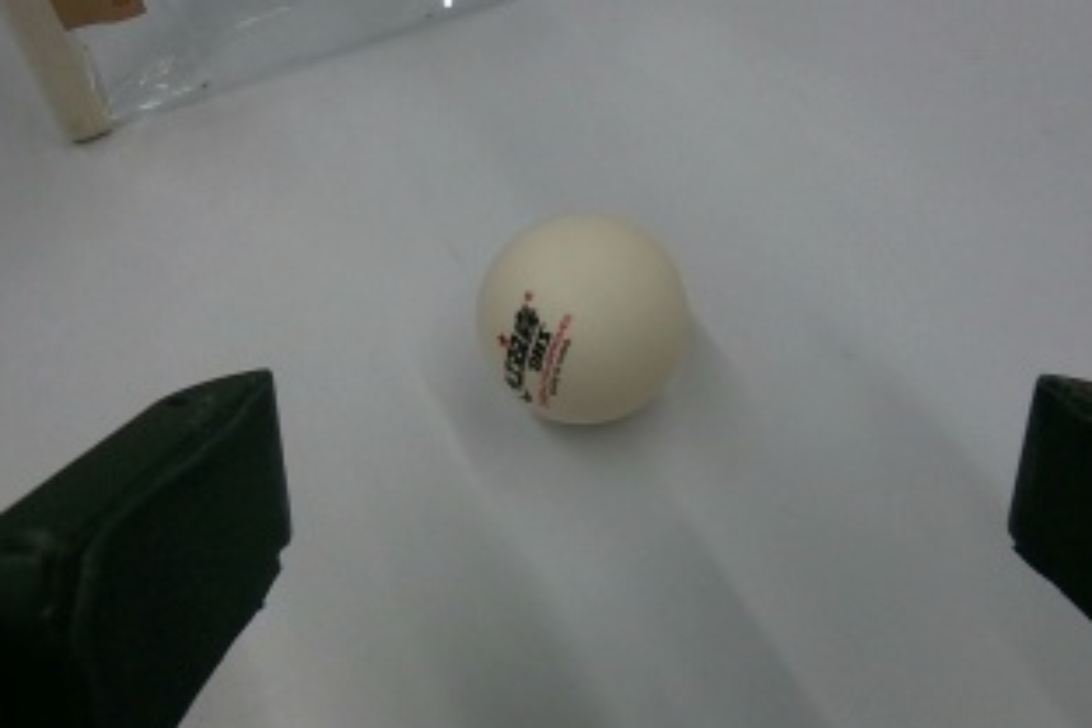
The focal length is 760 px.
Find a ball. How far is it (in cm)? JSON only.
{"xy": [582, 316], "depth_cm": 12.7}
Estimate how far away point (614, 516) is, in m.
0.146
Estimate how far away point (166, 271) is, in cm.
17.1
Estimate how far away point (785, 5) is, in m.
0.226
